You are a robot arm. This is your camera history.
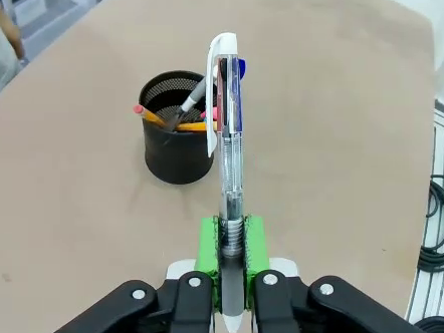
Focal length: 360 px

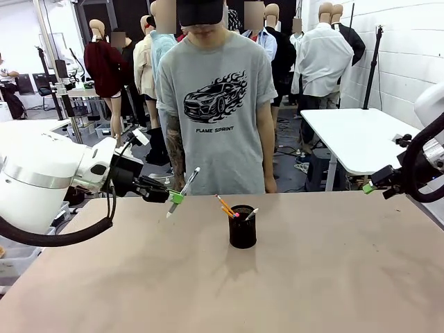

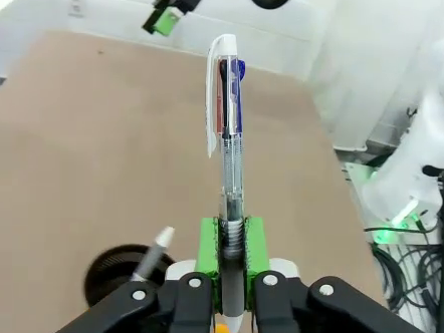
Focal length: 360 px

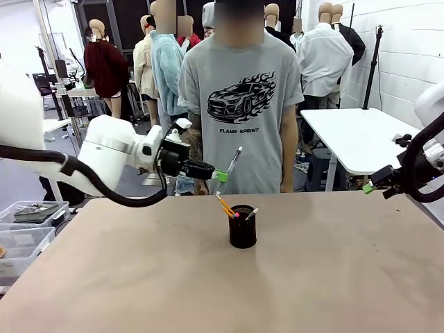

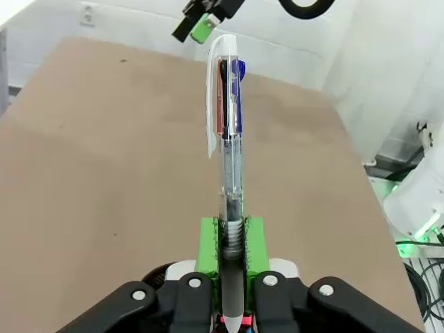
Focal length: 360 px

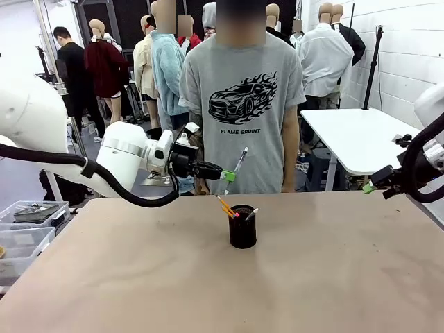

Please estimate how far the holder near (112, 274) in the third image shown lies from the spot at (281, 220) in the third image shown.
26.8 cm
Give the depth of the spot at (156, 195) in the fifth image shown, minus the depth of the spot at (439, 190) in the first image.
-16.4 cm
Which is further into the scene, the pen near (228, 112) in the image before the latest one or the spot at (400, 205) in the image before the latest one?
The spot at (400, 205) in the image before the latest one
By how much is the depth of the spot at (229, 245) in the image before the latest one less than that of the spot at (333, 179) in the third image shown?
43.6 cm
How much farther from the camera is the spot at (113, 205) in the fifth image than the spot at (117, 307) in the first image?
31.6 cm
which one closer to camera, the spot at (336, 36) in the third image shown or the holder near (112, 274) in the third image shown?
The holder near (112, 274) in the third image shown
